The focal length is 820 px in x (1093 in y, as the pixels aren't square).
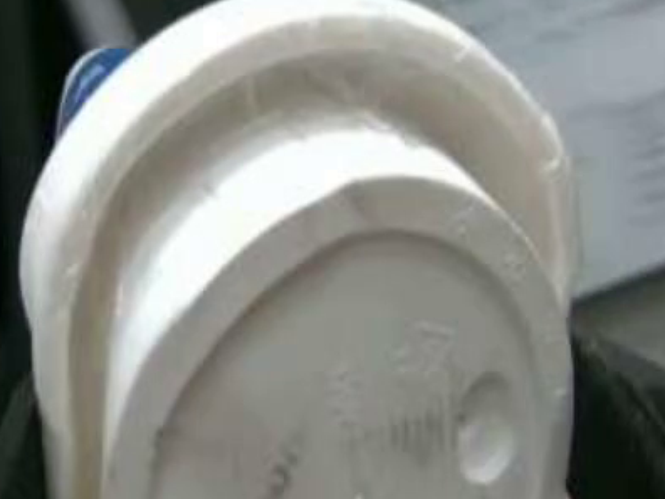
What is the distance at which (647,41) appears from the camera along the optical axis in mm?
2457

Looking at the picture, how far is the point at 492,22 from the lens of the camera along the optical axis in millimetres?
2440

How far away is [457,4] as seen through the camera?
2435 millimetres

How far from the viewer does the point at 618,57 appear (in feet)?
8.057

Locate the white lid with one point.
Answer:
(303, 383)

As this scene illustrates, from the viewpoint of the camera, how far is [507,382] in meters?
0.116

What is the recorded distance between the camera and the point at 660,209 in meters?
2.481
